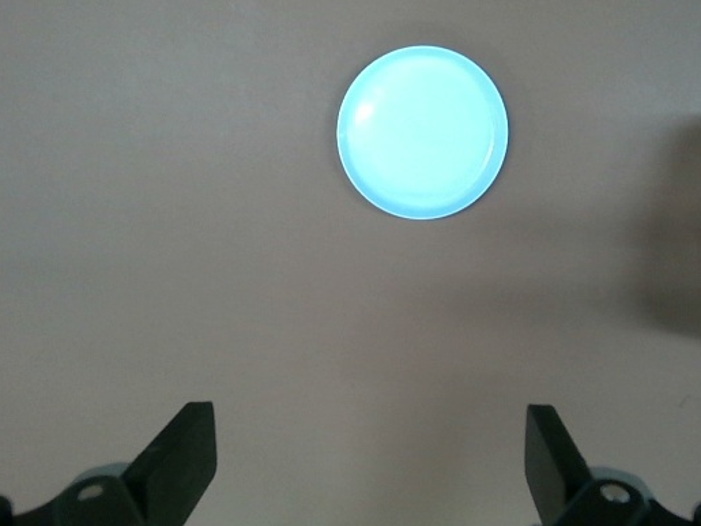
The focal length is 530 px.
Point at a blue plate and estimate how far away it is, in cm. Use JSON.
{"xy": [421, 116], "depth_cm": 58.5}
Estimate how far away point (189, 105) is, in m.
0.588
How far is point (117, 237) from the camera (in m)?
0.612
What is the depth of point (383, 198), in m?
0.591
